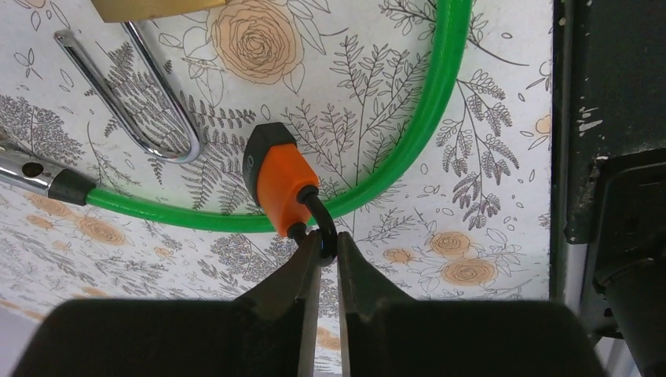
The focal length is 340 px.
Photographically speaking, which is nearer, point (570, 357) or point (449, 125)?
point (570, 357)

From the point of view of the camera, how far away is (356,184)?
0.20m

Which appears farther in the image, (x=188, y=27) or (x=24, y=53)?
(x=24, y=53)

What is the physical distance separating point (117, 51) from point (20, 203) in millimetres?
202

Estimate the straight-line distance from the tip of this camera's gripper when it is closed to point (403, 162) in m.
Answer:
0.05

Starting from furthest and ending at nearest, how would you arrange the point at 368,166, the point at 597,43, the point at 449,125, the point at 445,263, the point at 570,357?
the point at 445,263 → the point at 368,166 → the point at 449,125 → the point at 597,43 → the point at 570,357

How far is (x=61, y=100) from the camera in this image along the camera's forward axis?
0.18 m

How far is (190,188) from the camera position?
0.740 feet

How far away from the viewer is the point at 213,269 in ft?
1.00

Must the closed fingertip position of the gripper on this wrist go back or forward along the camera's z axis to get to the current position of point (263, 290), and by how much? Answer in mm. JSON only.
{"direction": "back", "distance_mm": 68}

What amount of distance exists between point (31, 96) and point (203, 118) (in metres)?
0.10

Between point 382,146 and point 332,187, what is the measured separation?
0.145 feet

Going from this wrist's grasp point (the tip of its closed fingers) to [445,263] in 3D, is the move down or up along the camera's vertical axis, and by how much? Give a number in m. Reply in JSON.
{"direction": "down", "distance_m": 0.034}

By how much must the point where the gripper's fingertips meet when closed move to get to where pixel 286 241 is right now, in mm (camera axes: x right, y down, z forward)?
(-34, 19, 107)

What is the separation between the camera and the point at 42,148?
21.7 cm

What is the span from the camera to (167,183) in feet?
0.74

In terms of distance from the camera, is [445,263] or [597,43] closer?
[597,43]

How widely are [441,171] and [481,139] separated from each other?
0.03 meters

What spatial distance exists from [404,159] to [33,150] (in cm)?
23.9

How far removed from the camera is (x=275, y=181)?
151 mm

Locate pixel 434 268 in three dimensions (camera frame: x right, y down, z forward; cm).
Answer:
(7.6, 5.8, 25.7)

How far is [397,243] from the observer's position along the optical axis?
0.24 metres

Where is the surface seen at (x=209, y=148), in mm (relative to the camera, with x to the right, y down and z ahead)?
(-73, -25, 197)

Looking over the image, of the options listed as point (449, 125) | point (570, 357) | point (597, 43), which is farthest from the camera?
point (449, 125)

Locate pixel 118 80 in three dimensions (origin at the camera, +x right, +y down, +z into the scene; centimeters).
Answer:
(-11.0, -5.7, 17.0)

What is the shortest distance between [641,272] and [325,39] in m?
0.22

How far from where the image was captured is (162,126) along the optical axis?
0.19 meters
